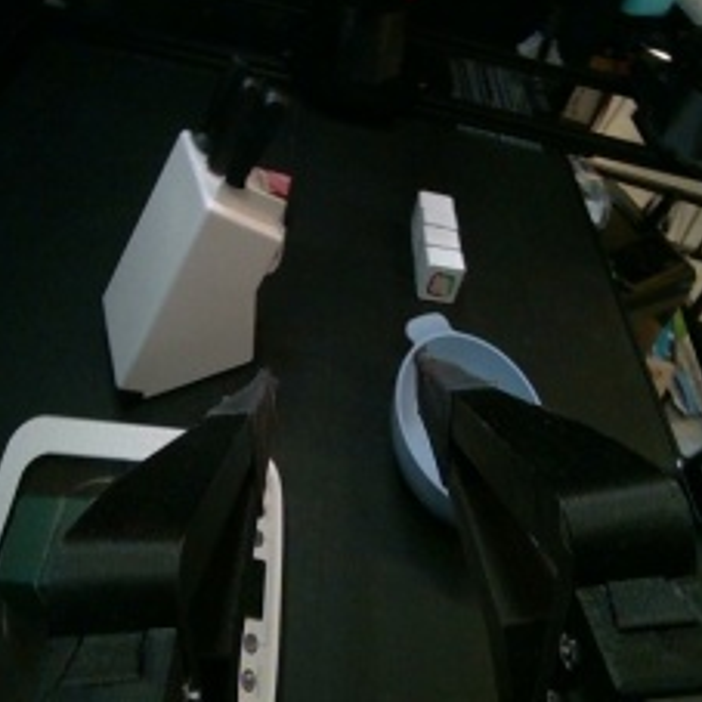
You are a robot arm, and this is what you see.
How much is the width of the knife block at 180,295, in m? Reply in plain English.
The knife block at 180,295 has a width of 0.10 metres.
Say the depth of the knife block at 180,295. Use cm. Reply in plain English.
The range from the camera to the knife block at 180,295 is 33 centimetres.
